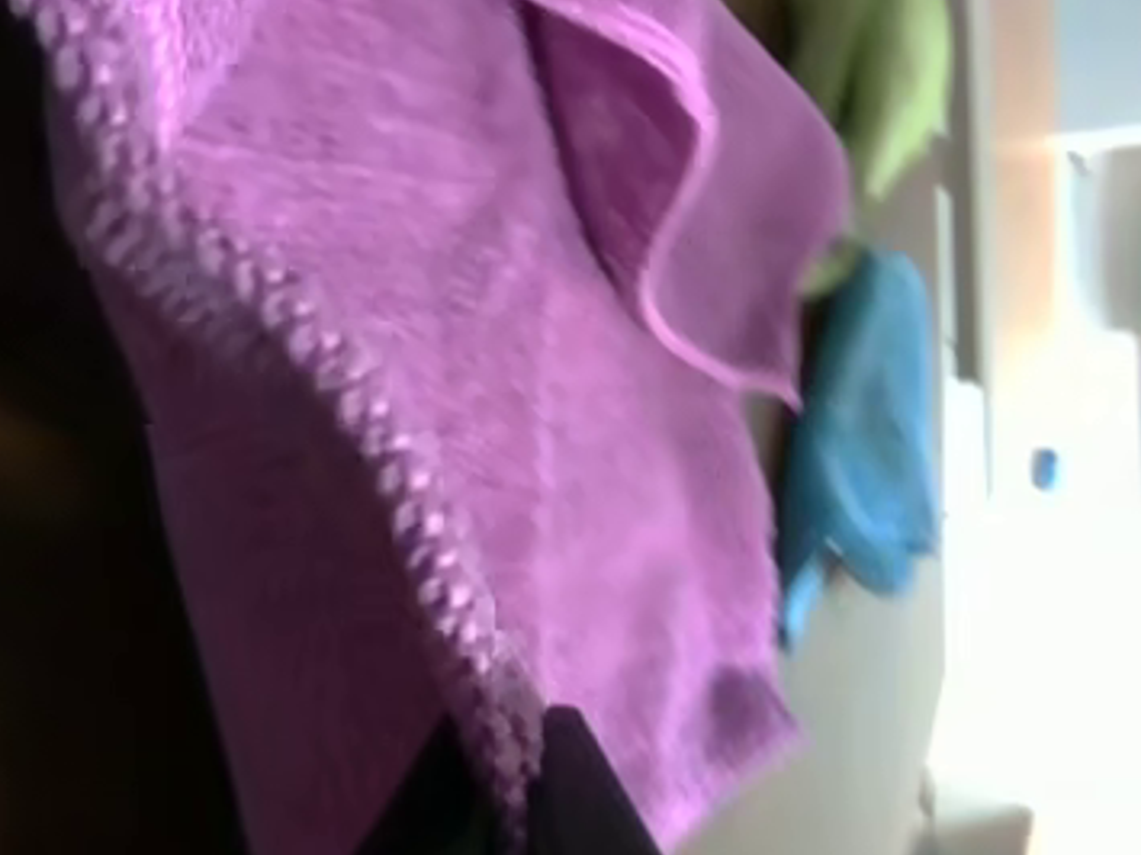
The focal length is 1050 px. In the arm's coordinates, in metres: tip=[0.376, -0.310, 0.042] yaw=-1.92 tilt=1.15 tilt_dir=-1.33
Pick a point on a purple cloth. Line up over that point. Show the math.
Purple cloth: at (454, 171)
Spot straight below the gripper: (104, 693)
Error right in the picture ≈ 0.065 m
Error up in the picture ≈ 0.077 m
Picture right, in the arm's axes = (cos(yaw), sin(yaw)) = (cos(-1.92), sin(-1.92)) = (-0.342, -0.940)
Picture up, in the arm's axes = (-sin(yaw), cos(yaw)) = (0.940, -0.342)
Move = error right × picture right + error up × picture up = 0.065 × (-0.342, -0.940) + 0.077 × (0.940, -0.342) = (0.050, -0.087) m
New position = tip + move = (0.376, -0.310) + (0.050, -0.087) = (0.426, -0.397) m
Distance to move = √(0.050² + (-0.087)²) = 0.100 m
Lined up to begin with (within 0.02 m)? 0.100 ≥ 0.02, so no
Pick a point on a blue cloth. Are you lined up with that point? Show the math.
Blue cloth: at (862, 464)
Spot straight below the gripper: (104, 693)
Error right in the picture ≈ 0.330 m
Error up in the picture ≈ 0.029 m
Picture right, in the arm's axes = (cos(yaw), sin(yaw)) = (cos(-1.92), sin(-1.92)) = (-0.342, -0.940)
Picture up, in the arm's axes = (-sin(yaw), cos(yaw)) = (0.940, -0.342)
Move = error right × picture right + error up × picture up = 0.330 × (-0.342, -0.940) + 0.029 × (0.940, -0.342) = (-0.086, -0.320) m
New position = tip + move = (0.376, -0.310) + (-0.086, -0.320) = (0.290, -0.630) m
Distance to move = √((-0.086)² + (-0.320)²) = 0.331 m
Lined up (within 0.02 m)? 0.331 ≥ 0.02, so no
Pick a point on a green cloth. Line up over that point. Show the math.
Green cloth: at (869, 46)
Spot straight below the gripper: (104, 693)
Error right in the picture ≈ 0.311 m
Error up in the picture ≈ 0.184 m
Picture right, in the arm's axes = (cos(yaw), sin(yaw)) = (cos(-1.92), sin(-1.92)) = (-0.342, -0.940)
Picture up, in the arm's axes = (-sin(yaw), cos(yaw)) = (0.940, -0.342)
Move = error right × picture right + error up × picture up = 0.311 × (-0.342, -0.940) + 0.184 × (0.940, -0.342) = (0.067, -0.355) m
New position = tip + move = (0.376, -0.310) + (0.067, -0.355) = (0.443, -0.665) m
Distance to move = √(0.067² + (-0.355)²) = 0.361 m
Lined up to begin with (within 0.02 m)? 0.361 ≥ 0.02, so no
